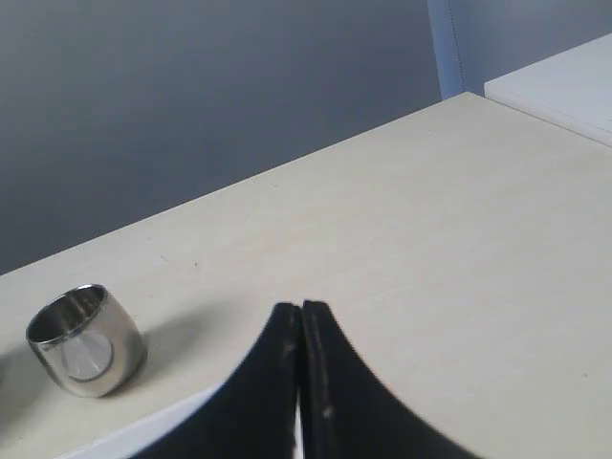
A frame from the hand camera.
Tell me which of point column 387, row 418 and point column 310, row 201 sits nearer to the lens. point column 387, row 418
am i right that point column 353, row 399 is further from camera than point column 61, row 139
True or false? false
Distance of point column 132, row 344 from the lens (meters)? 0.400 metres
